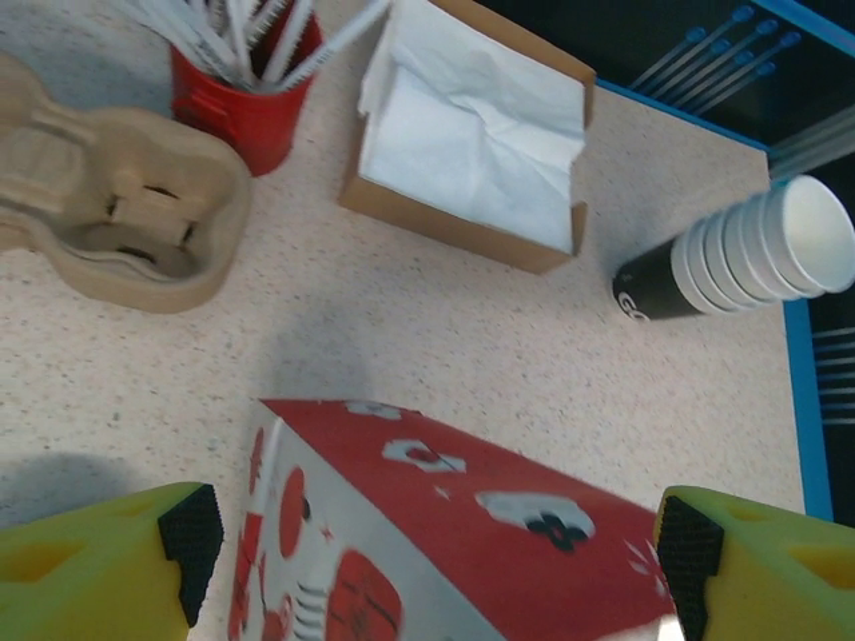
To bring the cardboard cup carrier seen at [115, 200] within the gripper's grasp, should the gripper travel toward the camera image's left side?

Yes.

Suppose the image is cut in two down the middle and only the left piece is saved. Is the cardboard cup carrier seen at [115, 200] in the saved piece?

Yes.

